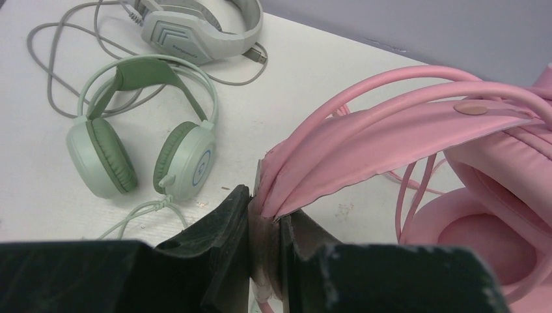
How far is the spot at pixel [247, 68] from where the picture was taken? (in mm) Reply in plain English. Seen from the camera, the spot at pixel [247, 68] lies at a depth of 496 millimeters.
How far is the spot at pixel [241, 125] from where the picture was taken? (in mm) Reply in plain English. Seen from the camera, the spot at pixel [241, 125] lies at a depth of 462 millimeters.
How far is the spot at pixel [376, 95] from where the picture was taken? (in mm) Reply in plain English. Seen from the camera, the spot at pixel [376, 95] lies at a depth of 537 millimeters.
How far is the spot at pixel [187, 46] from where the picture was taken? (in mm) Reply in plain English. Seen from the camera, the spot at pixel [187, 46] lies at a depth of 415 millimeters.
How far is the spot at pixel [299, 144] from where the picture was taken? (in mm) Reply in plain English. Seen from the camera, the spot at pixel [299, 144] lies at a depth of 111 millimeters.
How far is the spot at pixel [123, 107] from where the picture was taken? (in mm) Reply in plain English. Seen from the camera, the spot at pixel [123, 107] lies at a depth of 423 millimeters.
